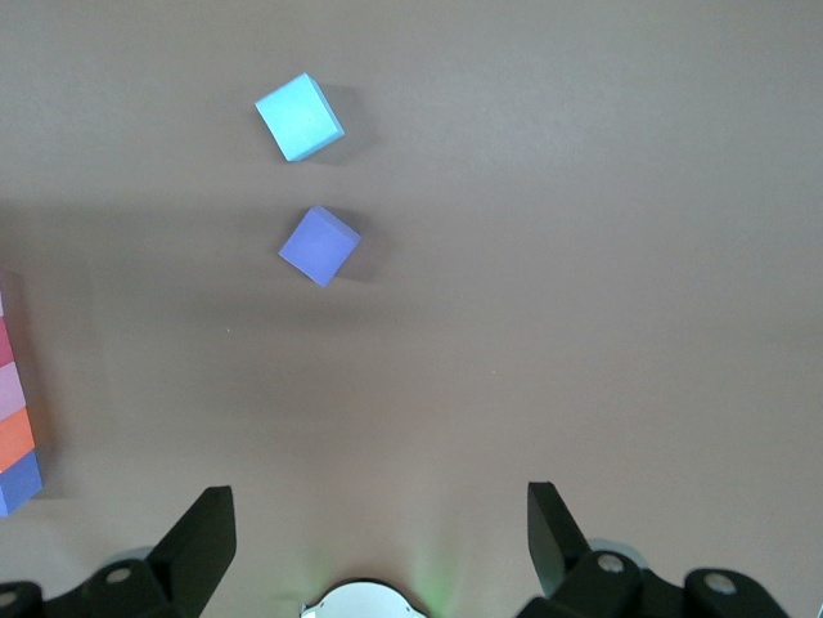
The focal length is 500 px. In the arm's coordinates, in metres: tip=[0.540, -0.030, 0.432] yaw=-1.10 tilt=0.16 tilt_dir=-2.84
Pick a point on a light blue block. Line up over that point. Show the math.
Light blue block: pixel (301, 121)
Going straight down, the gripper lands at: (411, 260)
Offset right in the image: about -0.104 m
Offset up in the image: about 0.149 m
Image right, in the arm's axes = (cos(yaw), sin(yaw)) = (cos(-1.10), sin(-1.10)) = (0.454, -0.891)
Image up, in the arm's axes = (-sin(yaw), cos(yaw)) = (0.891, 0.454)
Move = offset right * image right + offset up * image up = -0.104 * (0.454, -0.891) + 0.149 * (0.891, 0.454) = (0.086, 0.160) m
Target = tip + move = (0.540, -0.030) + (0.086, 0.160) = (0.626, 0.130) m
Length of the move = sqrt(0.086^2 + 0.160^2) = 0.182 m
Lined up to begin with (within 0.02 m)? 0.182 >= 0.02, so no
